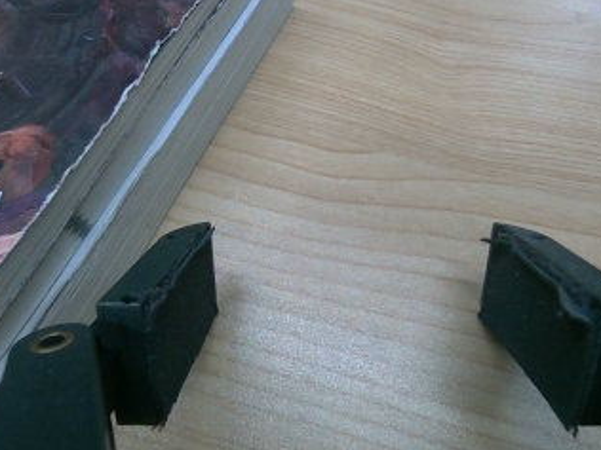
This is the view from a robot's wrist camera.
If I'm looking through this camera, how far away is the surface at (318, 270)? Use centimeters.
Depth: 11.0 cm.
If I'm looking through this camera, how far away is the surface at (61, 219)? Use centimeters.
Depth: 8.5 cm.
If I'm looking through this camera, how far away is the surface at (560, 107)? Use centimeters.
Depth: 13.6 cm.
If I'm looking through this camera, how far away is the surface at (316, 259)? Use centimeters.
Depth: 11.1 cm.
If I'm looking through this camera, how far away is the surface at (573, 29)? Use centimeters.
Depth: 15.6 cm.
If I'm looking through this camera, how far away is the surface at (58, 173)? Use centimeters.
Depth: 8.4 cm.
